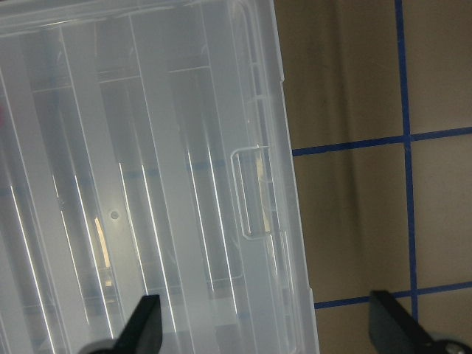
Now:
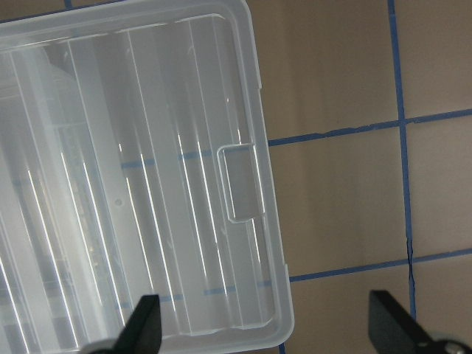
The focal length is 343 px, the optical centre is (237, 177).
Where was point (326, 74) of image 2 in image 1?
out of view
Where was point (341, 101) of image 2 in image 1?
out of view
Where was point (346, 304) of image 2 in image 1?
out of view
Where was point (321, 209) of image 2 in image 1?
out of view
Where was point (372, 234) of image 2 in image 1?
out of view
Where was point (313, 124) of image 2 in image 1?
out of view
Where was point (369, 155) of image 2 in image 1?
out of view
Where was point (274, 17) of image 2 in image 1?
out of view
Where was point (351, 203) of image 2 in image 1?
out of view
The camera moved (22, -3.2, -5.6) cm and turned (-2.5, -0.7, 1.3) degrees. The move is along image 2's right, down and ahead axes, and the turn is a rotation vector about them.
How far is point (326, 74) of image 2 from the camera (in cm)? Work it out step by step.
In image 1: out of view, so can't triangulate
Depth ≈ 51.5 cm
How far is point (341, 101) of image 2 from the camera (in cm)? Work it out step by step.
In image 1: out of view, so can't triangulate
Depth ≈ 52.3 cm
